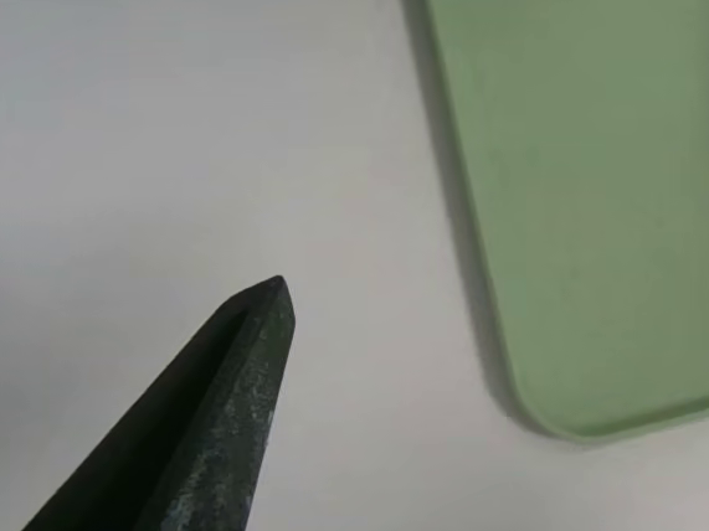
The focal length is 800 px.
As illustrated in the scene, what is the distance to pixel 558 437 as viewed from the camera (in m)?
0.315

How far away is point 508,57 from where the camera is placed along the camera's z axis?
0.348 m

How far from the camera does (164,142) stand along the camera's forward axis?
326 mm

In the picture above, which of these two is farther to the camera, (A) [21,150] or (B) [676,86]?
(B) [676,86]

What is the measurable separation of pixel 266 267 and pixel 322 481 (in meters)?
0.084

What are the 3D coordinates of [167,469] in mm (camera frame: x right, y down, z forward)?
(-19, 22, 89)

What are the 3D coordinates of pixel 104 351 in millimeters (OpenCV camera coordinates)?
(-86, 31, 306)

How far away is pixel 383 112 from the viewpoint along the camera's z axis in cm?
33.8

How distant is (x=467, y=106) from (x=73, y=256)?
161 mm

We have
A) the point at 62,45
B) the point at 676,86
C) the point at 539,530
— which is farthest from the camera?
the point at 676,86

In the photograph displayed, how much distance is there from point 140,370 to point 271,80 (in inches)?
4.84

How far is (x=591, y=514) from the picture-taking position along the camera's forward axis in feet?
1.015

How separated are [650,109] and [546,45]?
0.179ft

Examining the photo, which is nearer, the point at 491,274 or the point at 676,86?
the point at 491,274

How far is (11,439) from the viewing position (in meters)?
0.297

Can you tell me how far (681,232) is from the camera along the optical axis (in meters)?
0.338

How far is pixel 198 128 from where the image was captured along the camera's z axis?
0.329 meters

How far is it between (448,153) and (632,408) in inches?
5.20

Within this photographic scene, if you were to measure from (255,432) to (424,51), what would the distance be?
0.869 ft

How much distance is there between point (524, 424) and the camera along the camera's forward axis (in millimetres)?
315

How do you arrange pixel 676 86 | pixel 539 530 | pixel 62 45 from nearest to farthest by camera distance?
pixel 539 530 < pixel 62 45 < pixel 676 86

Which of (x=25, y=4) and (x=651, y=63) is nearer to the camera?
(x=25, y=4)

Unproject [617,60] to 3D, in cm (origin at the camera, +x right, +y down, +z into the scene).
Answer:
(11.9, -9.3, 35.4)
